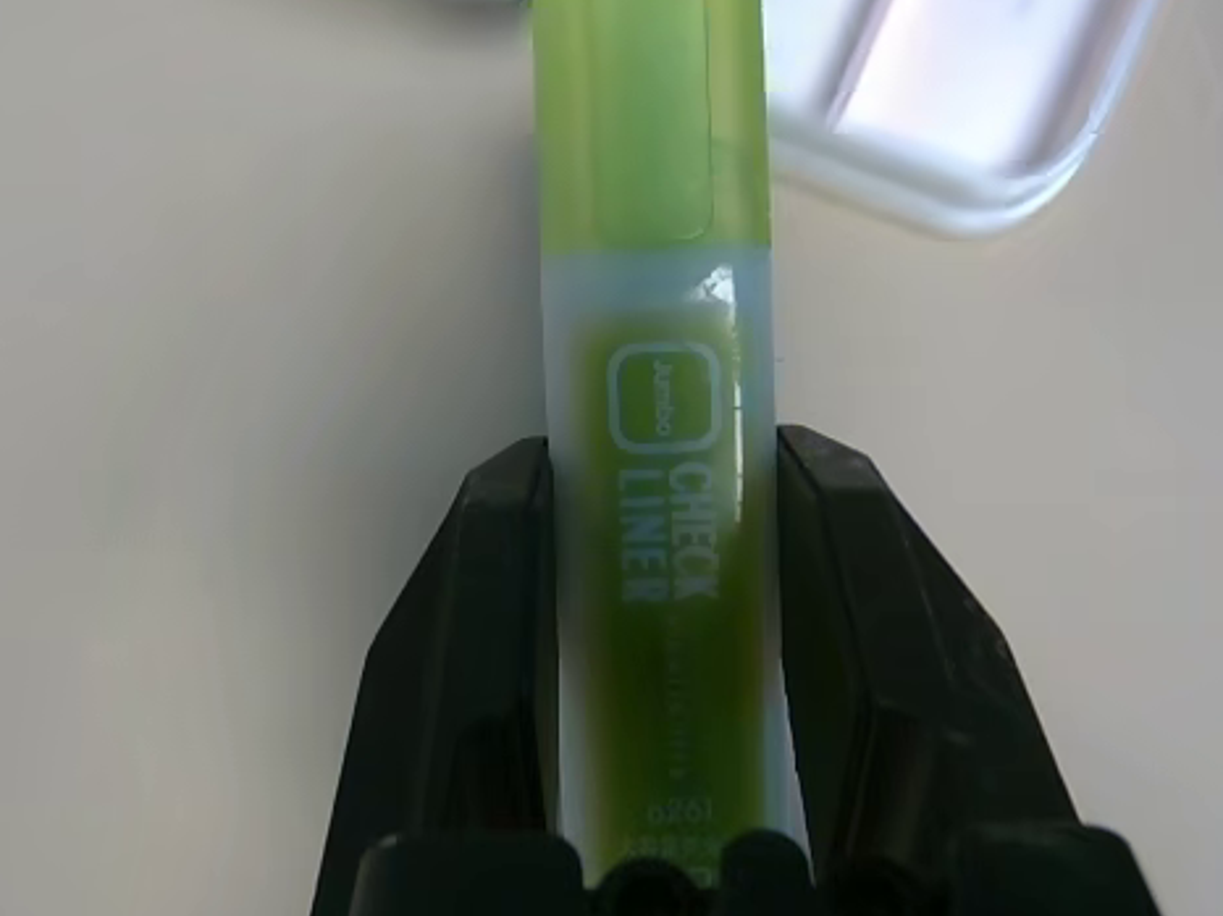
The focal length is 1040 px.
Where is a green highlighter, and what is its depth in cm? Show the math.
Position in the image: (646, 27)
Opposite edges: (549, 415), (772, 408)
Size in the image = √((772 − 549)² + (415 − 408)²) = 223 px
Physical size ≈ 2.4 cm
Depth = focal length × physical size ÷ size in the image = 1040 × 2.4 ÷ 223 = 11.2 cm
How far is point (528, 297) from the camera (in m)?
0.177
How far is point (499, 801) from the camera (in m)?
0.078
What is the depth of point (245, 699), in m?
0.173
